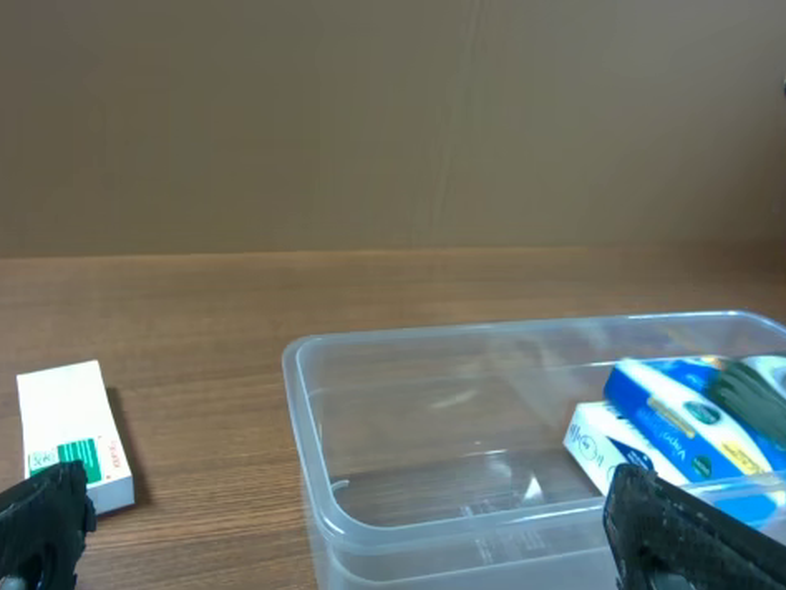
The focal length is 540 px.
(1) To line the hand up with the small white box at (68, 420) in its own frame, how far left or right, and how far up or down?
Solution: left by 6.6 in and down by 5.2 in
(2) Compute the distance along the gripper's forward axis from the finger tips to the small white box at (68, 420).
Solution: 7.2 in
